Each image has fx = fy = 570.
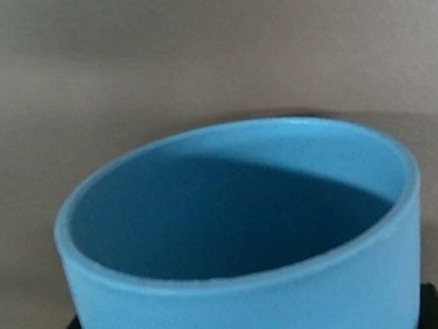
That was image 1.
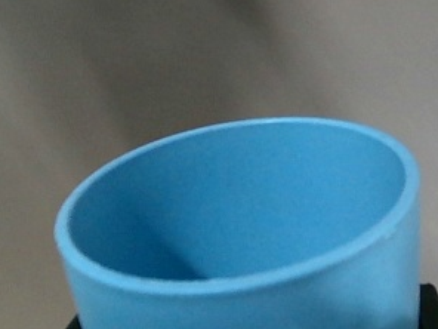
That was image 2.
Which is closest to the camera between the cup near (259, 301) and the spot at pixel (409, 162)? the cup near (259, 301)
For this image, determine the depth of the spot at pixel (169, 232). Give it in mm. ~164 millimeters
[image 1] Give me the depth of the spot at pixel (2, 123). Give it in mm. ~182 millimeters
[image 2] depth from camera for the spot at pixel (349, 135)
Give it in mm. ~147 millimeters
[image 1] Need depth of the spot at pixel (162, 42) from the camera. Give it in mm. ~163 millimeters
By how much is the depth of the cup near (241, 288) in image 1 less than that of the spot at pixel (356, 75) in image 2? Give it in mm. 194 millimeters
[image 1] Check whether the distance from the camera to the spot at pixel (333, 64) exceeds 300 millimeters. no
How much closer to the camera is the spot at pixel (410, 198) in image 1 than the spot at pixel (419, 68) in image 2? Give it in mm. 172 millimeters
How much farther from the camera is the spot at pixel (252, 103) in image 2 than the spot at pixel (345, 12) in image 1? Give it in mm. 161 millimeters
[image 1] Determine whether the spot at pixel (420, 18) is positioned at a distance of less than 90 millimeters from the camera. no
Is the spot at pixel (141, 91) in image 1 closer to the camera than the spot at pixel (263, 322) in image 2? no
